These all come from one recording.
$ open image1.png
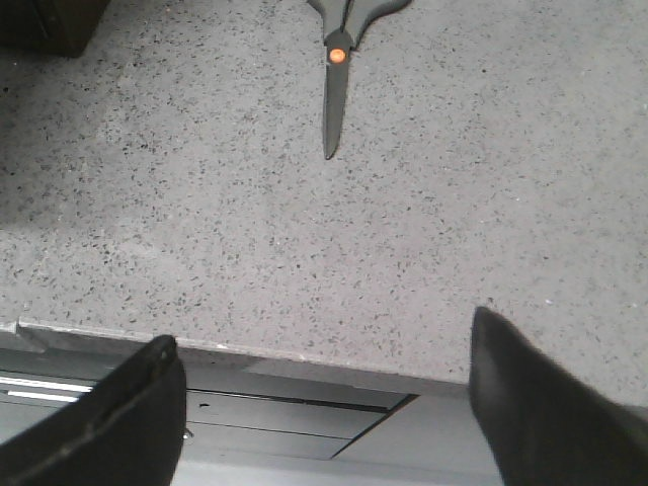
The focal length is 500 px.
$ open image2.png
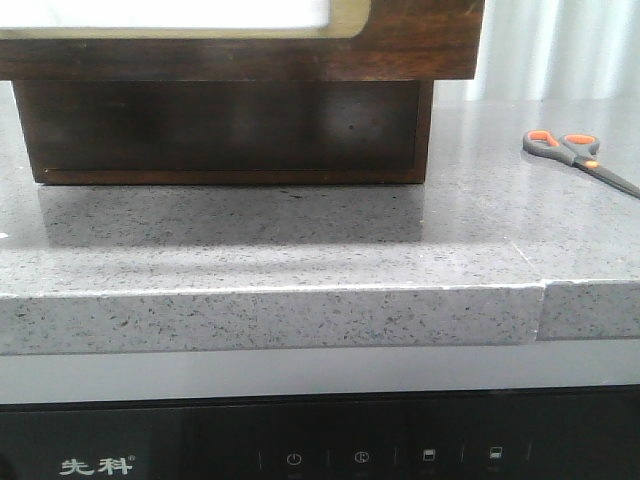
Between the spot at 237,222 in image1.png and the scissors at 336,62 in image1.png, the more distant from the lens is the scissors at 336,62 in image1.png.
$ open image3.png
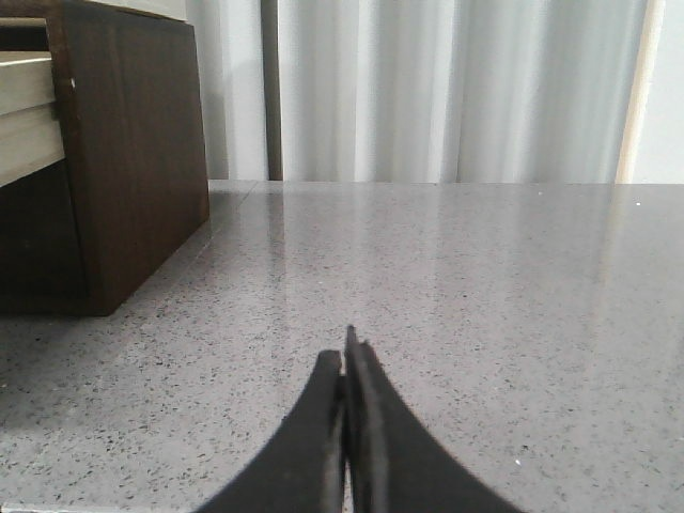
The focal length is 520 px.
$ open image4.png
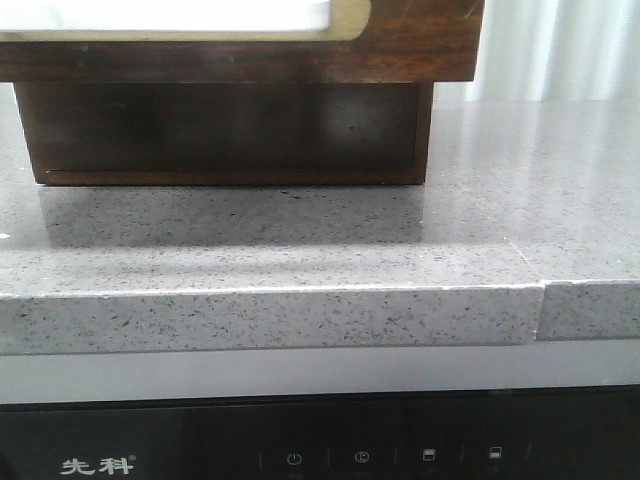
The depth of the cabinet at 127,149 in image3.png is 0.396 m.
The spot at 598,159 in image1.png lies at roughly 0.319 m from the camera.
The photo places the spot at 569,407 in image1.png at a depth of 0.079 m.
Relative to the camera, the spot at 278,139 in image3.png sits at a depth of 0.787 m.
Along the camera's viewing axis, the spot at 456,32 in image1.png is 0.366 m out.
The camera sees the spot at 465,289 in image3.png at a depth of 0.430 m.
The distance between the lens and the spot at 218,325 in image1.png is 0.243 m.
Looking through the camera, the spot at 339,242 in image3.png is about 0.536 m away.
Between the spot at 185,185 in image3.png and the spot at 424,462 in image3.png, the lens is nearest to the spot at 424,462 in image3.png.
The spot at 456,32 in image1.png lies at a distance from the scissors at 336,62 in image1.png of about 0.100 m.
